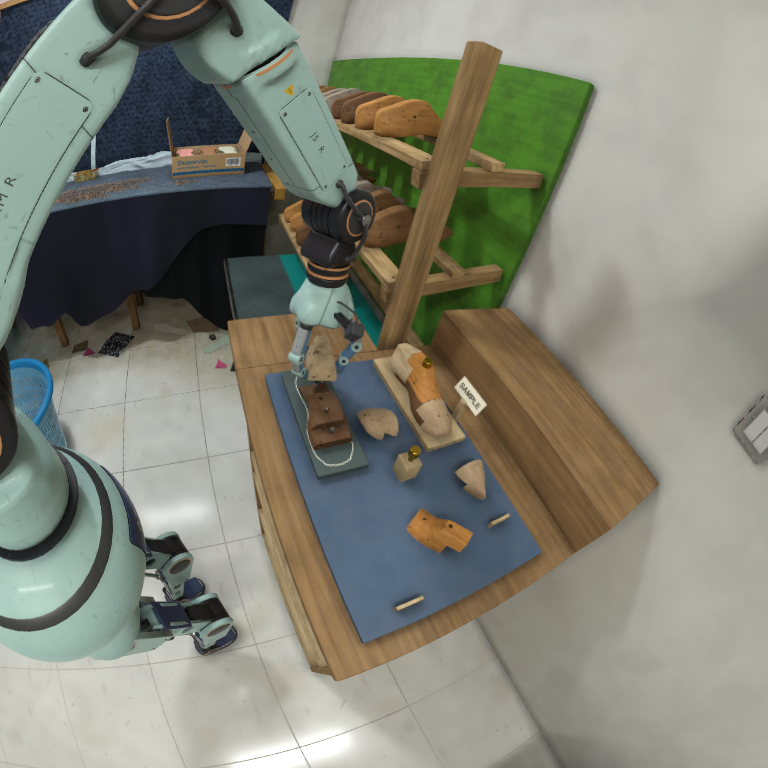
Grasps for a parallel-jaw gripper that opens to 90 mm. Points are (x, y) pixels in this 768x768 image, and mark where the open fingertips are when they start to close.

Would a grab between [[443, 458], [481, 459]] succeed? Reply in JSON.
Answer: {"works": false, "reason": "misses"}

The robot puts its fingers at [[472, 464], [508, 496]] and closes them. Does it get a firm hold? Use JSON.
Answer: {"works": false, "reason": "slips"}

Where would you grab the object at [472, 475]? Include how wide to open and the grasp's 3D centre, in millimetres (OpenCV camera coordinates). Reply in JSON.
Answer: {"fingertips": [[448, 479], [487, 479]], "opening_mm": 73, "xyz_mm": [139, 157, 577]}

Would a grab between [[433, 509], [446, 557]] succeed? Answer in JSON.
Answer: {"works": true}

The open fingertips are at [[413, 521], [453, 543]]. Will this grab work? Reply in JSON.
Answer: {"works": false, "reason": "finger_hits_object"}

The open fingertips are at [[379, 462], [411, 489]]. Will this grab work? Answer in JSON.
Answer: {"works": false, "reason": "misses"}

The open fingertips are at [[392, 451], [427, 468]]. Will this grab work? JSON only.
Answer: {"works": true}

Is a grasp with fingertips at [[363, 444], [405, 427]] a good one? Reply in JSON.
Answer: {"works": false, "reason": "slips"}

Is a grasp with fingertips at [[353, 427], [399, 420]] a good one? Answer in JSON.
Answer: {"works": true}

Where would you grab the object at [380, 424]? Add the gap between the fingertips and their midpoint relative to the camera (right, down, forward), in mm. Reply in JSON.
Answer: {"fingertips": [[355, 431], [398, 418]], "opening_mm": 86, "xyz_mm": [-10, 69, 618]}

